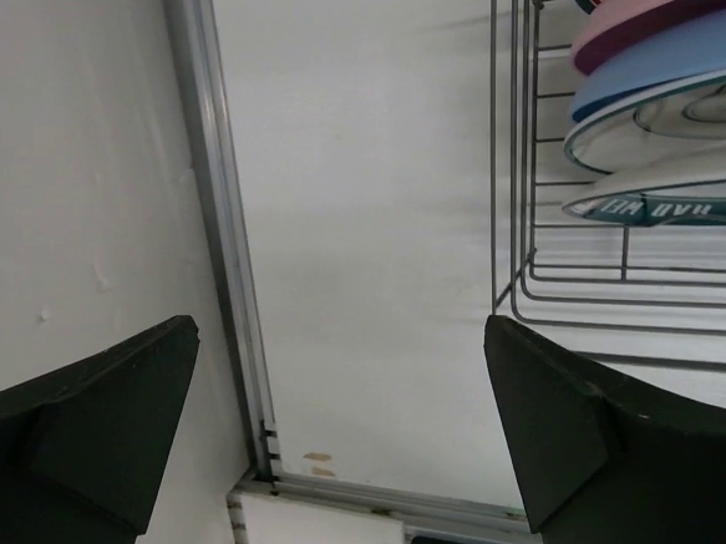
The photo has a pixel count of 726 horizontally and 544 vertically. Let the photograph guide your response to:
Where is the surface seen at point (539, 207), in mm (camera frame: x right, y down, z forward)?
(134, -49, 370)

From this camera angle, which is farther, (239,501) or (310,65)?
(239,501)

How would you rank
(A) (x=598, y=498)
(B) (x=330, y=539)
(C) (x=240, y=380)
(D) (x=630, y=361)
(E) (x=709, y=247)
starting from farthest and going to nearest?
(C) (x=240, y=380) → (B) (x=330, y=539) → (D) (x=630, y=361) → (E) (x=709, y=247) → (A) (x=598, y=498)

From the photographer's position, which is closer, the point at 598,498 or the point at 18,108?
the point at 598,498

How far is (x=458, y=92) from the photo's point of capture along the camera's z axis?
0.37 metres

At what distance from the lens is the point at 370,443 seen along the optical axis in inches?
18.80

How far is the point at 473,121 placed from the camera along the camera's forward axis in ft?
1.21

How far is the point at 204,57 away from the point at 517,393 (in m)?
0.44

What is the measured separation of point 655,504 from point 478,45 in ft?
1.15

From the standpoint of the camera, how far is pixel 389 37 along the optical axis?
0.37 metres

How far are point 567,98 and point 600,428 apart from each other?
32.1 cm

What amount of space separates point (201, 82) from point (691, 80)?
0.42 metres

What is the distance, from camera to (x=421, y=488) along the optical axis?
0.47m

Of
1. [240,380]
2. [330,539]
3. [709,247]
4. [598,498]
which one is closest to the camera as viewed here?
[598,498]

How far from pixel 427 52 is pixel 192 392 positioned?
1.330 ft

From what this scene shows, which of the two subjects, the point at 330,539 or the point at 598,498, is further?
the point at 330,539

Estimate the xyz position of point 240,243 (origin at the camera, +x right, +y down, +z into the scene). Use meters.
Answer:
(-0.119, -0.028, 0.474)

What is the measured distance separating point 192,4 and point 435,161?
27.0cm

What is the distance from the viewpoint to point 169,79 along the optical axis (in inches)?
19.75

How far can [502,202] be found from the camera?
14.87 inches

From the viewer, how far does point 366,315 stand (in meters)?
0.44

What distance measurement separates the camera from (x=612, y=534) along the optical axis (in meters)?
0.08

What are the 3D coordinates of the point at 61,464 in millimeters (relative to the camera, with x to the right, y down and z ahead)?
(-52, 33, 83)
